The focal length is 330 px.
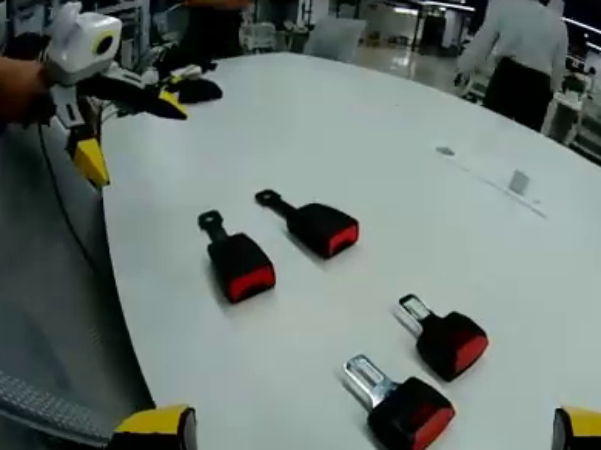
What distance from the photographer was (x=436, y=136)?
0.79 metres

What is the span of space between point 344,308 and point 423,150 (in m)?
0.52

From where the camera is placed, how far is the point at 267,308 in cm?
30.9

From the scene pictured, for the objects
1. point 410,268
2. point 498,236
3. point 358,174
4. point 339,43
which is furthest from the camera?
point 339,43

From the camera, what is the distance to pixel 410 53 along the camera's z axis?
5260mm

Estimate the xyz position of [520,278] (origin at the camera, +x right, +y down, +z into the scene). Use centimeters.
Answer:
(28.3, 6.2, 35.2)

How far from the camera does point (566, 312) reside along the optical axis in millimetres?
299

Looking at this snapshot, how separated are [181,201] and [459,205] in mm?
442

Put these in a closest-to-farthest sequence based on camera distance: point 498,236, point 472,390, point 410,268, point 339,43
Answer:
point 472,390
point 410,268
point 498,236
point 339,43

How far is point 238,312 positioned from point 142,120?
31.09 inches

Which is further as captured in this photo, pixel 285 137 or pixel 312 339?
pixel 285 137

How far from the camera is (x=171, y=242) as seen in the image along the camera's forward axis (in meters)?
0.39

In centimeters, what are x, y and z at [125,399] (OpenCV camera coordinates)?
(-16.4, 14.3, 23.1)

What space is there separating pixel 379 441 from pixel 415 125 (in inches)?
32.31

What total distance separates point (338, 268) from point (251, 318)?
0.11 metres

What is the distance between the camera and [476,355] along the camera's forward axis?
0.24m

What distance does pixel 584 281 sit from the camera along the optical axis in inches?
13.75

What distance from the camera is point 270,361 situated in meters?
0.26

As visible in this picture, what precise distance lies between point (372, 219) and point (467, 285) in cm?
16.0

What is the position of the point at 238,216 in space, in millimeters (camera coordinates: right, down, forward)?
(-85, -13, 441)

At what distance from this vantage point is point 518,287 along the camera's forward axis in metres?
0.34

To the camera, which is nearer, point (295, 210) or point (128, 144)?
point (295, 210)

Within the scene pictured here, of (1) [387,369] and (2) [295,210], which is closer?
(1) [387,369]
